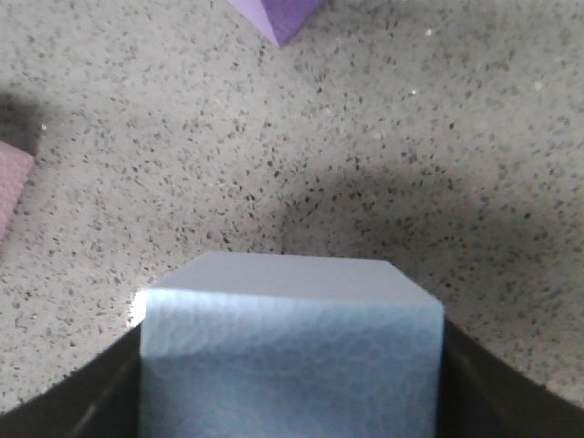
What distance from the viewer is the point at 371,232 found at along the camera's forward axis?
184 mm

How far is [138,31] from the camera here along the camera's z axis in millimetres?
195

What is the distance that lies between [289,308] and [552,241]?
13.6 centimetres

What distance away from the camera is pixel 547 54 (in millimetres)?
178

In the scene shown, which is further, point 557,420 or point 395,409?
point 395,409

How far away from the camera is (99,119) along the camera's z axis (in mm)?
197

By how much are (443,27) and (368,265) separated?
4.20 inches

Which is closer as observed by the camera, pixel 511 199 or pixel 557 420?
pixel 557 420

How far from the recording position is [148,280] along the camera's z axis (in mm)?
194

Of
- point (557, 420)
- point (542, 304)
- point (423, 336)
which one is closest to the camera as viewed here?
point (557, 420)

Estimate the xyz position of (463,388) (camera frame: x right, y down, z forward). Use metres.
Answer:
(0.030, 0.031, 0.079)

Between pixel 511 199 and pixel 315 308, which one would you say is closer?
pixel 315 308

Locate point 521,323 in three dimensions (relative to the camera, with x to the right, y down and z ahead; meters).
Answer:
(0.092, 0.045, 0.179)

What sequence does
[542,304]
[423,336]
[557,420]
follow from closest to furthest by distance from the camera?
1. [557,420]
2. [423,336]
3. [542,304]

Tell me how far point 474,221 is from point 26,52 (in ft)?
0.672

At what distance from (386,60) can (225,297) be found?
0.438 feet

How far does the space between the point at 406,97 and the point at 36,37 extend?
6.40 inches

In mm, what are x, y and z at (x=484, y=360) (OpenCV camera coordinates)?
(36, 28, 83)

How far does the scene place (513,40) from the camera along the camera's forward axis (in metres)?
0.179

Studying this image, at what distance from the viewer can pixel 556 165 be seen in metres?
0.177

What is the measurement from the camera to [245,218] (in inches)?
7.48

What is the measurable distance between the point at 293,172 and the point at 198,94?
0.053 meters

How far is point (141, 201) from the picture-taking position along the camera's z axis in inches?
7.67
